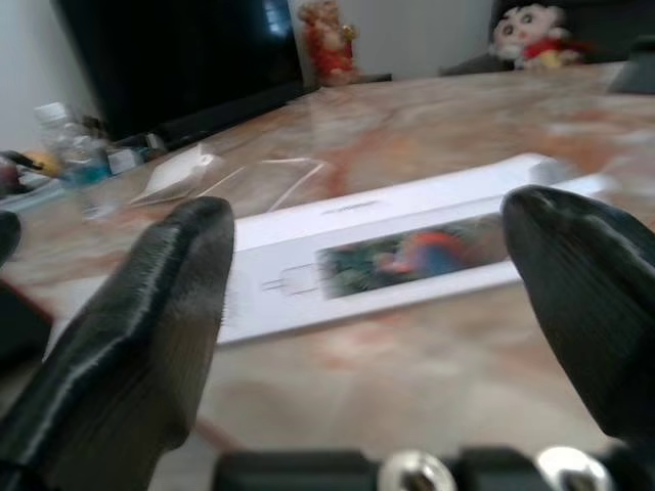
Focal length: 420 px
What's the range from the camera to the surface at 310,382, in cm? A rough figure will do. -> In this image, the depth of the surface at 310,382 is roughly 19 centimeters.
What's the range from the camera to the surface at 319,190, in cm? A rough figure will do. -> In this image, the depth of the surface at 319,190 is roughly 43 centimeters.
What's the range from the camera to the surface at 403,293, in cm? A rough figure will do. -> In this image, the depth of the surface at 403,293 is roughly 22 centimeters.
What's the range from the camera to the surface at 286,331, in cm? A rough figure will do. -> In this image, the depth of the surface at 286,331 is roughly 23 centimeters.
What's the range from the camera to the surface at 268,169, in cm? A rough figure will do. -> In this image, the depth of the surface at 268,169 is roughly 53 centimeters.
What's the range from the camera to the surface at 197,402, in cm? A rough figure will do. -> In this image, the depth of the surface at 197,402 is roughly 7 centimeters.
